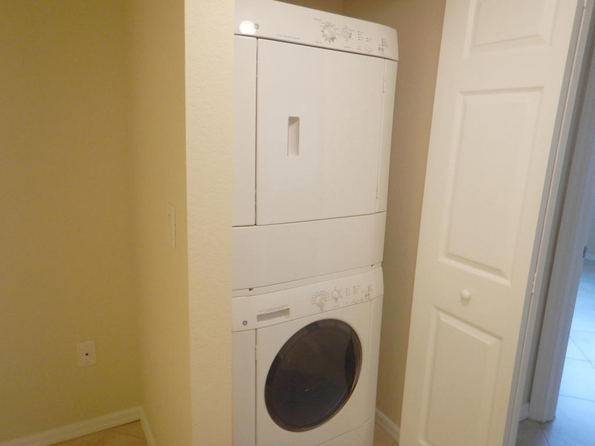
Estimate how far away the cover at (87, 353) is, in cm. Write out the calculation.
Edges: (86, 341), (86, 366)
Actual span ≈ 11.1 cm
Span in pixels = 366 - 341 = 25 px
Focal length ≈ 410 px
Distance from the camera = focal length * actual span / span in pixels = 410 * 11.1 / 25 = 182.0 cm
